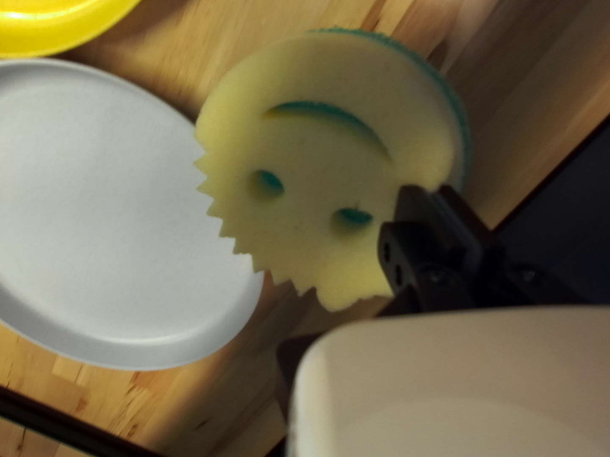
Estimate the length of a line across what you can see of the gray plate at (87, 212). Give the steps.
True span ≈ 24.8 cm
Edges: (2, 61), (147, 370)
Span in pixels = √((147 - 2)² + (370 - 61)²) = 341 px
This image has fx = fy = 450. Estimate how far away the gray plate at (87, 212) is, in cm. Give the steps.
Distance = focal length · true span / span in pixels = 450 · 24.8 / 341 = 32.7 cm
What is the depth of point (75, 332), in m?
0.385
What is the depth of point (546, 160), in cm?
25.0
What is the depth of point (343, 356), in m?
0.073
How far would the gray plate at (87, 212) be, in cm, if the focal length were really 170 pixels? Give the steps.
Distance = focal length · true span / span in pixels = 170 · 24.8 / 341 = 12.4 cm
